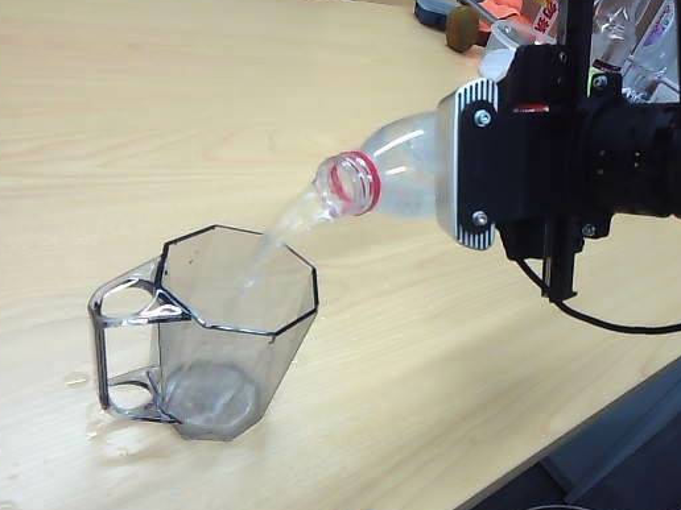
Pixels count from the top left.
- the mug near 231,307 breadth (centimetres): 10
